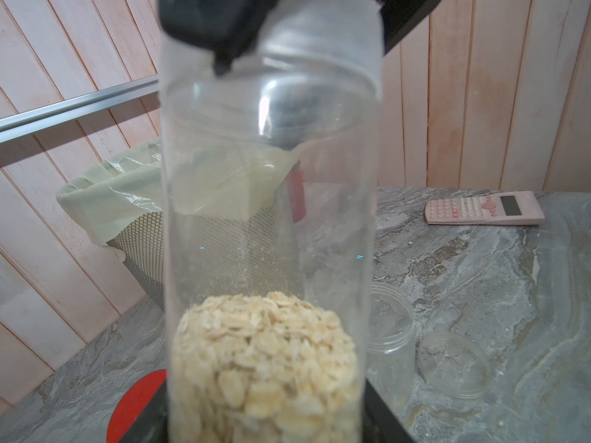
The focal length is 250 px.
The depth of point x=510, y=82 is 20.2 inches.
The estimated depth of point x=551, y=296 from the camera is 13.4 inches.
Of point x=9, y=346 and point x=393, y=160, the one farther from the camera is point x=393, y=160.
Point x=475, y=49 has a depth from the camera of 20.3 inches.
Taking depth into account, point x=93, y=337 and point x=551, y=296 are 30.8 inches apart.
